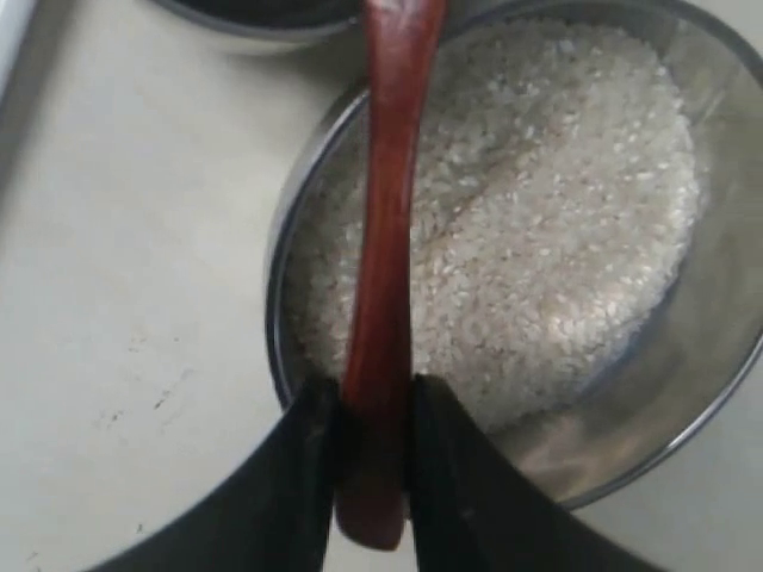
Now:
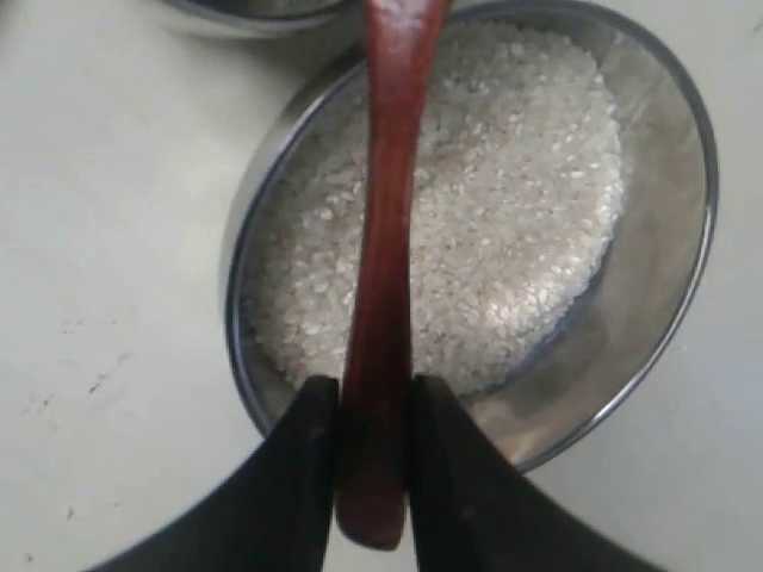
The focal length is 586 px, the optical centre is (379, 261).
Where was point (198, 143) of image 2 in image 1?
[249, 162]
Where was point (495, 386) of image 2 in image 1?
[563, 406]
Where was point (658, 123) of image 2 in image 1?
[733, 116]
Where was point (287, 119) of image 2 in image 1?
[321, 131]
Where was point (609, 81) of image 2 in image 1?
[674, 74]
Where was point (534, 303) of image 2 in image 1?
[603, 316]
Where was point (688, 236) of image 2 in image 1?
out of view
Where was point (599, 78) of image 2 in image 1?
[661, 70]
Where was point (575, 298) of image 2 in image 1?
[650, 310]
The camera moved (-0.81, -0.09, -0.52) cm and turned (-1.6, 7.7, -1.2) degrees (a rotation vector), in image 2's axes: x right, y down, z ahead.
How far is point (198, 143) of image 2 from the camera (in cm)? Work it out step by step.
In image 1: (249, 162)
Lens distortion: small
With the camera's turn undone = (249, 162) rotated by (1.6, -7.7, 1.2) degrees = (165, 137)
Disparity in x = 165 - 198 = -33 px
Pixels from centre = 165 - 379 = -214 px
Depth = (focal length * move right - pixels from centre * move ahead) / disparity = (586 * (-0.81) - (-214) * (-0.52)) / (-33) = (-474.66 - 111.28) / (-33) = -585.94 / (-33) = 17.8 cm
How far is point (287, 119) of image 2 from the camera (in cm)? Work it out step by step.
In image 1: (321, 131)
Lens distortion: small
With the camera's turn undone = (321, 131) rotated by (1.6, -7.7, 1.2) degrees = (242, 108)
Disparity in x = 242 - 287 = -45 px
Pixels from centre = 242 - 379 = -137 px
Depth = (focal length * move right - pixels from centre * move ahead) / disparity = (586 * (-0.81) - (-137) * (-0.52)) / (-45) = (-474.66 - 71.24) / (-45) = -545.9 / (-45) = 12.1 cm
